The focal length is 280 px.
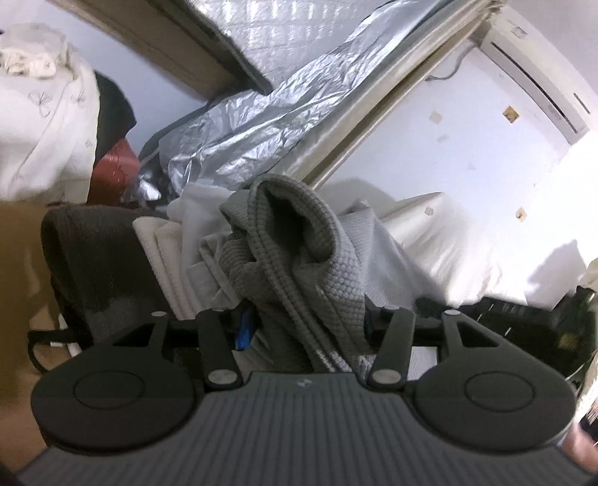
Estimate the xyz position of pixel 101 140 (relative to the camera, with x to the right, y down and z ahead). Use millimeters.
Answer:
(-274, -128, 288)

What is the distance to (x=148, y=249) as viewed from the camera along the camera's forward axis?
0.154 metres

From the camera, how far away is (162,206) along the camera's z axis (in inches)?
28.53

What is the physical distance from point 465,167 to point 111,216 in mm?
1375

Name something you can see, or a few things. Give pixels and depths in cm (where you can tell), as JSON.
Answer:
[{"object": "crumpled silver sheet", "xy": [262, 123], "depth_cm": 84.0}, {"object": "brown bench", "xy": [15, 262]}, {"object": "grey waffle-knit garment", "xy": [295, 243]}]

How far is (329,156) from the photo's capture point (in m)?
1.128

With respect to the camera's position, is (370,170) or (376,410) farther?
(370,170)

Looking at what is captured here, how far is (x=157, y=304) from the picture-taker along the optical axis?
142 mm

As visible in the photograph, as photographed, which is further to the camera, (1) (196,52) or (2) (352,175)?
(2) (352,175)

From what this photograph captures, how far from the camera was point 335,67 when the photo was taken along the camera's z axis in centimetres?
84.8

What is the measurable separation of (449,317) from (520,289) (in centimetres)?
111.7

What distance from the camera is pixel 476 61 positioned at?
1086mm

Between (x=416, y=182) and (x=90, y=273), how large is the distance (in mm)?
1301

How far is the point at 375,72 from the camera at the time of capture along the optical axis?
2.947 feet

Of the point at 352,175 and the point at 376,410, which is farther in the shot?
the point at 352,175

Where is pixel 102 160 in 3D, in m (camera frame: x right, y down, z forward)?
(-0.300, -0.111, 0.327)

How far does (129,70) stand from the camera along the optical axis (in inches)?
18.35

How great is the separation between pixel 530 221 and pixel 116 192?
1568 mm
